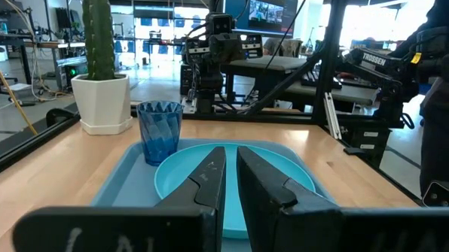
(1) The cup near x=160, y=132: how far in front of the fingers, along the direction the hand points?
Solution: That'd be 304 millimetres.
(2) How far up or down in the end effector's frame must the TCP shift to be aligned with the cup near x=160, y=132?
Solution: Go 115 millimetres down.
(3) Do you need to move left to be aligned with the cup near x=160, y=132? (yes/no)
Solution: yes
